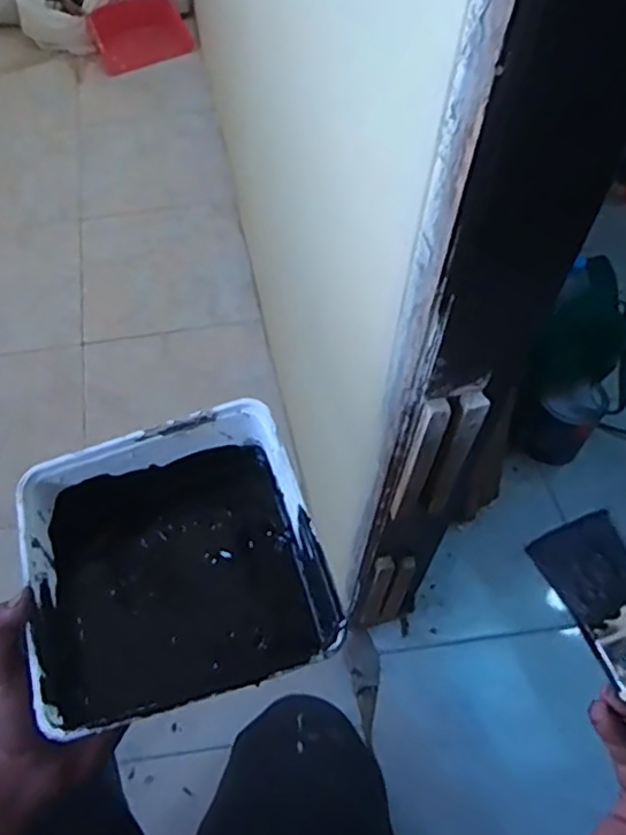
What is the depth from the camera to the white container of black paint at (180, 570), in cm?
49.2
